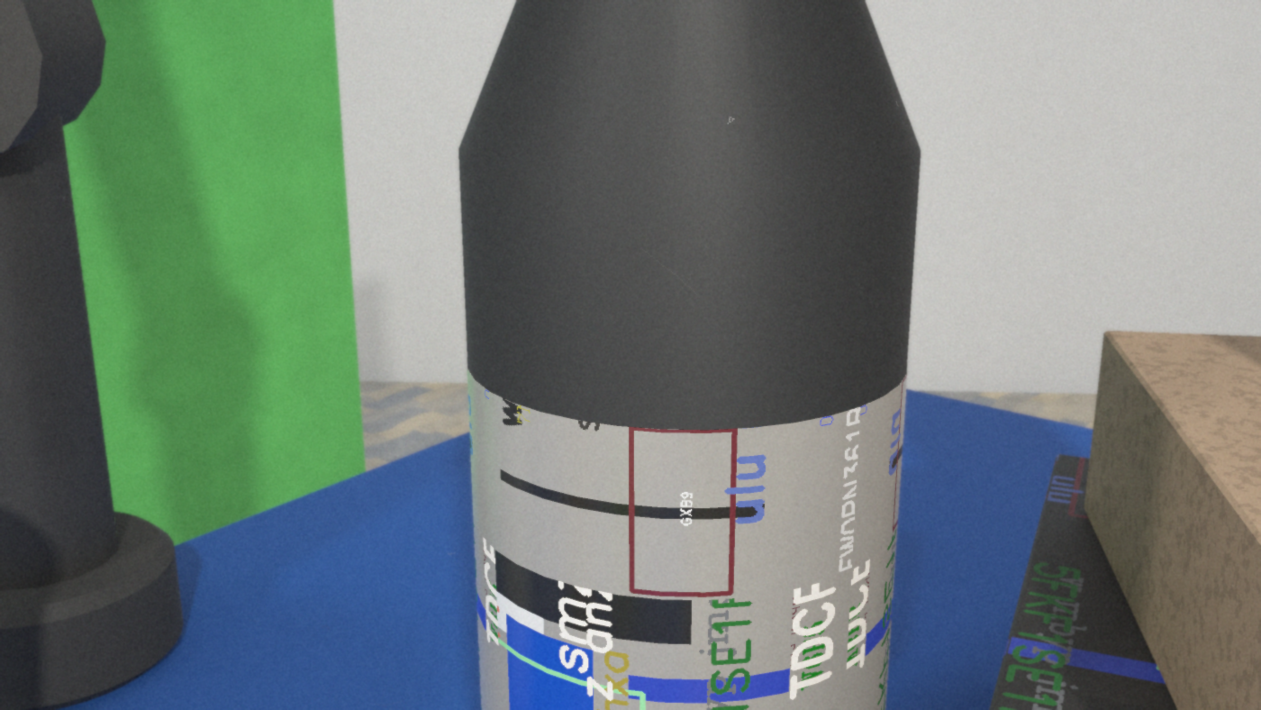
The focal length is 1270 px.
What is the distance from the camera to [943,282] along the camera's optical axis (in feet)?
9.10

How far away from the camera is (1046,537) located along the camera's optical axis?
1.047 ft

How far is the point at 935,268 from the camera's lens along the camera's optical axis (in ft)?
9.07

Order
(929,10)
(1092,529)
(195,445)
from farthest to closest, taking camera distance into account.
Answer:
1. (929,10)
2. (195,445)
3. (1092,529)

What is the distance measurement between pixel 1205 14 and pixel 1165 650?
2663 mm

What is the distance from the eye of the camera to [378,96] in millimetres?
2729

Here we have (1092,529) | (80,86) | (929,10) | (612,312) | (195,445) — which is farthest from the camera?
(929,10)

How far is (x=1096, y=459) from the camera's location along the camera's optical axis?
0.32 metres

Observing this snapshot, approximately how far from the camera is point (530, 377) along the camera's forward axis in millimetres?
193

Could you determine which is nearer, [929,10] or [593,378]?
[593,378]

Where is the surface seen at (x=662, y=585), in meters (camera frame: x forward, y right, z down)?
(0.193, 0.005, 0.035)

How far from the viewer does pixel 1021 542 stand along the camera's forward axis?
19.40 inches

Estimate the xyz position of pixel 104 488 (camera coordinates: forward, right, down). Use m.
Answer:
(0.399, -0.165, 0.042)

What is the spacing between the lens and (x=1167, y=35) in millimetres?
2594

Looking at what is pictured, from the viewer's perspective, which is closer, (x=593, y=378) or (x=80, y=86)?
(x=593, y=378)

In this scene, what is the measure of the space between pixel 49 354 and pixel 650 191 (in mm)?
262

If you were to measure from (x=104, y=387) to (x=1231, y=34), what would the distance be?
96.69 inches

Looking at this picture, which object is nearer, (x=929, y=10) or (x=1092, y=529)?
(x=1092, y=529)

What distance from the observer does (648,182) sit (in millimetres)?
176

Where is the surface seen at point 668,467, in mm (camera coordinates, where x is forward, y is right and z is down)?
(187, 6, 17)

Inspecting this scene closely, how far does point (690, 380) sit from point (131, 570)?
0.903 ft

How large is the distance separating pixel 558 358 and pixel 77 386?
24.7 centimetres

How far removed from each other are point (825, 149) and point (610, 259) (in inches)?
1.35
